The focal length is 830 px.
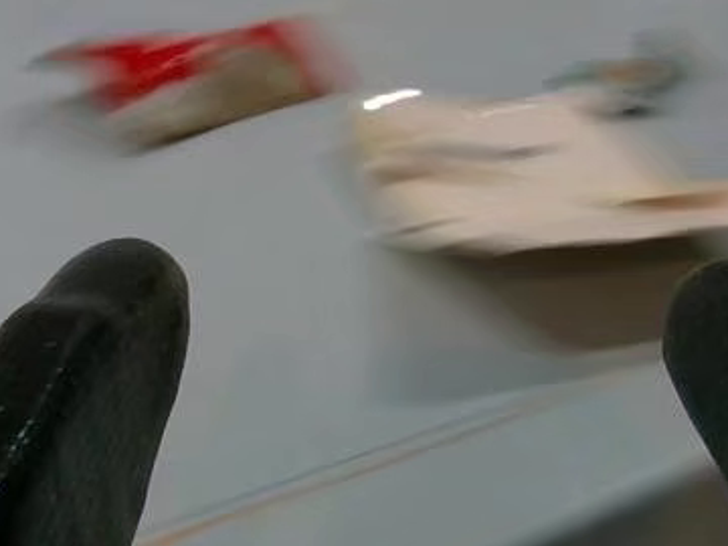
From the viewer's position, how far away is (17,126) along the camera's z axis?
1.164 feet

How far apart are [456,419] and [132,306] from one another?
5.26 inches

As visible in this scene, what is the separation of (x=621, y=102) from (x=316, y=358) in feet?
0.70

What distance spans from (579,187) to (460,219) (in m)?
0.05

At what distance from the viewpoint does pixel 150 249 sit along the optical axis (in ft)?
0.33

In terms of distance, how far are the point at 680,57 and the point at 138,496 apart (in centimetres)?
41.5

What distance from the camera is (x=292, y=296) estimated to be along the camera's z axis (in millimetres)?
247

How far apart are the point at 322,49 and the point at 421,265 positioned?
0.22m

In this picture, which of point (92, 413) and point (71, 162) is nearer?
point (92, 413)

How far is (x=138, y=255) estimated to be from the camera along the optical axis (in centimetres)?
9.8

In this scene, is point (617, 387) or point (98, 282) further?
point (617, 387)

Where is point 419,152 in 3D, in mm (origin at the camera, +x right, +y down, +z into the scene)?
(21, -45, 308)

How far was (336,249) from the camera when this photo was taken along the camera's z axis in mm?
269

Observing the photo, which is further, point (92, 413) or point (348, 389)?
point (348, 389)

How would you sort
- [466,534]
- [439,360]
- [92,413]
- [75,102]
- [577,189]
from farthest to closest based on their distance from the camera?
[75,102] → [577,189] → [439,360] → [466,534] → [92,413]

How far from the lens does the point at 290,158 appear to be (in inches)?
12.82

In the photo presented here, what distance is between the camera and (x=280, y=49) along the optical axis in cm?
37.3

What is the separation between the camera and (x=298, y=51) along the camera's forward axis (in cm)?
38.0

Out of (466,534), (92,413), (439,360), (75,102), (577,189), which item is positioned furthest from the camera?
(75,102)

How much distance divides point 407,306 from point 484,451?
5.8 cm

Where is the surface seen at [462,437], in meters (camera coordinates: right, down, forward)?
(0.024, 0.040, 0.200)

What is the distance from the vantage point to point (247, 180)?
1.019ft

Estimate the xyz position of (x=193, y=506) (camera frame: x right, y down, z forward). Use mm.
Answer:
(-37, 51, 184)
